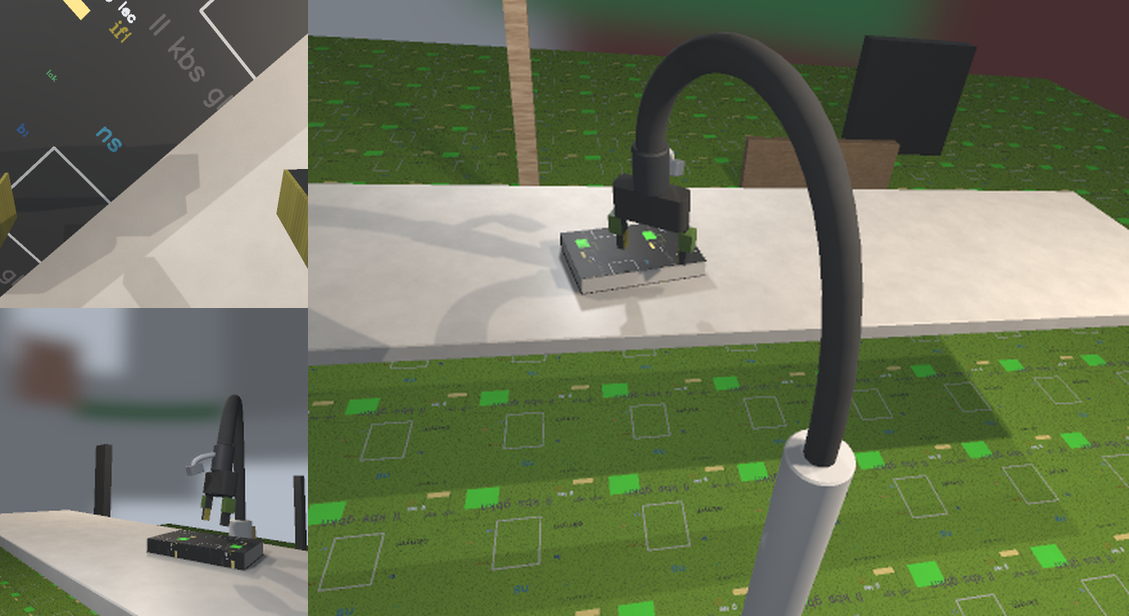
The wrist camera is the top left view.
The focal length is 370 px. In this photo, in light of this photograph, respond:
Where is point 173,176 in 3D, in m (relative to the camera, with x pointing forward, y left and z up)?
(0.193, -0.010, -0.012)

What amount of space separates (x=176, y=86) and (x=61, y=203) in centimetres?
7.0

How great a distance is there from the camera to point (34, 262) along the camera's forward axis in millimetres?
169

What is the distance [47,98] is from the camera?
149 millimetres

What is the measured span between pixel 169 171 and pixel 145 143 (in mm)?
41

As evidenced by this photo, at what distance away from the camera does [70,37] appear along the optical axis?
143mm

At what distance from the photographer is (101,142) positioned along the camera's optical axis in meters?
0.15

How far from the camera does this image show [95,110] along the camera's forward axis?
0.494 ft

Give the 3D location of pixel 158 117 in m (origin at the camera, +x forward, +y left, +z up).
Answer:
(0.152, -0.002, 0.015)

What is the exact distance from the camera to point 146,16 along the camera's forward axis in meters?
0.14

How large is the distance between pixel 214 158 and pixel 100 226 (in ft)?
0.23

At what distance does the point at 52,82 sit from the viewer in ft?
0.48

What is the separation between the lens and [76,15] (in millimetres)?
141

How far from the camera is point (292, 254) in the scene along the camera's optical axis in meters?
0.21

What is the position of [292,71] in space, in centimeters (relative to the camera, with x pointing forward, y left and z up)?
(18.0, -6.6, 3.9)
